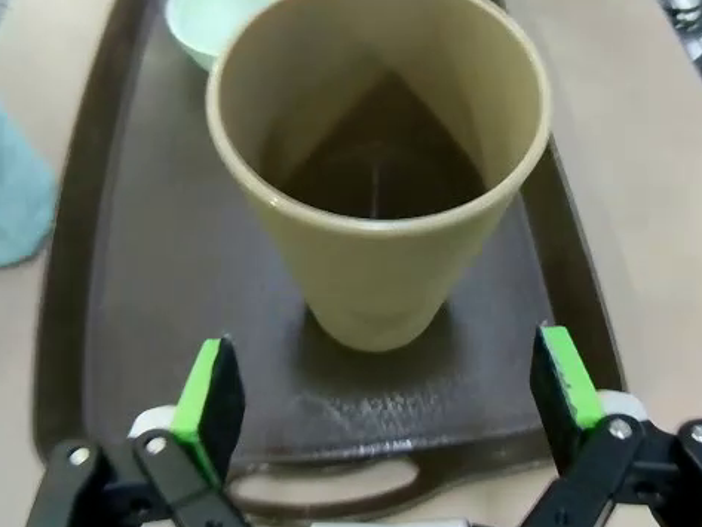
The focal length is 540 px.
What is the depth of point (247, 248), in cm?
27.7
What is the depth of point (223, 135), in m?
0.121
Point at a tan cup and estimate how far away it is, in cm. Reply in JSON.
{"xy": [377, 57], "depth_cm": 18.0}
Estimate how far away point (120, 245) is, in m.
0.271
